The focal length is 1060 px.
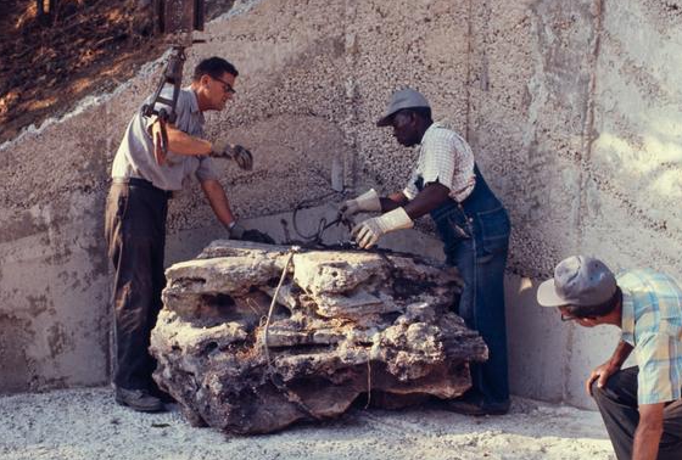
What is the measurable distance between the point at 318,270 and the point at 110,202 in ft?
4.14

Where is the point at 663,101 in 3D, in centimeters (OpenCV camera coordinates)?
(157, -63, 513)

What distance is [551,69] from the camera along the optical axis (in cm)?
556

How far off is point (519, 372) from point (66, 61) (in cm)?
351

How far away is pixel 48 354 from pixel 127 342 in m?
0.63

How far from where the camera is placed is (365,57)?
20.4 ft

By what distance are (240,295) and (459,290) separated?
112 cm

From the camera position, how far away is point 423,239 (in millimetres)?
6108

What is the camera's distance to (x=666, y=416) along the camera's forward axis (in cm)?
382

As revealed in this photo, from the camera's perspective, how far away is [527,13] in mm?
5627

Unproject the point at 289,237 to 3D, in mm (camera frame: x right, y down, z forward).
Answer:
(-308, 47, 6317)

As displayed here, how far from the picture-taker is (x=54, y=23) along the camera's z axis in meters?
7.34

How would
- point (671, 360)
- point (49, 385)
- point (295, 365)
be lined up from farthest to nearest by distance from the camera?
point (49, 385)
point (295, 365)
point (671, 360)

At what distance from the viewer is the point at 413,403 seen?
5350mm

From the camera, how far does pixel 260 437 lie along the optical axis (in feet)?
16.3

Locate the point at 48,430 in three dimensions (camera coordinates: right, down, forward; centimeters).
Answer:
(-143, 98, 518)

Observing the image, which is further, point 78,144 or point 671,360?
point 78,144

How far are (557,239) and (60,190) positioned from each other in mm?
2721

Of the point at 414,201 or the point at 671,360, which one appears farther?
the point at 414,201

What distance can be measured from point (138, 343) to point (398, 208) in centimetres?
156

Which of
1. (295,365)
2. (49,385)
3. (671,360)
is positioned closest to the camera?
(671,360)

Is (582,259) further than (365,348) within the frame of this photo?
No

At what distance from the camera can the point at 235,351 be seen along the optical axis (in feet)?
16.9
